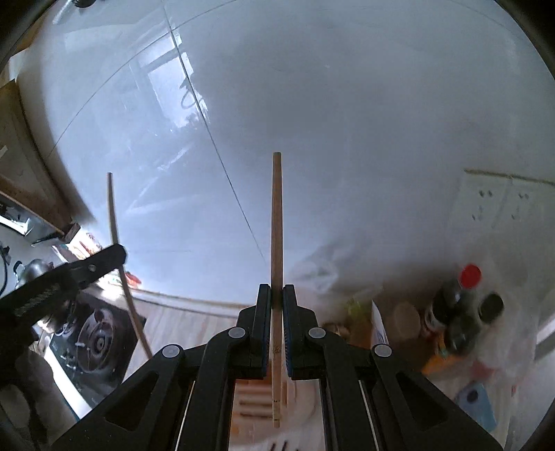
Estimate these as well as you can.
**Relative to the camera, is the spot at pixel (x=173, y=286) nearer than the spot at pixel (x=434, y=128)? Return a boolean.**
false

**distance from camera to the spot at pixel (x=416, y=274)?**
The depth is 30.5 centimetres.

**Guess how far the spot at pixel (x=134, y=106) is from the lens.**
18.2 centimetres or so.

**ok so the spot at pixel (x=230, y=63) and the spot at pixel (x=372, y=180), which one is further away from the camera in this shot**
It's the spot at pixel (x=372, y=180).

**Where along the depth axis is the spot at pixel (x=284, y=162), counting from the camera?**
Depth: 21.8 centimetres.

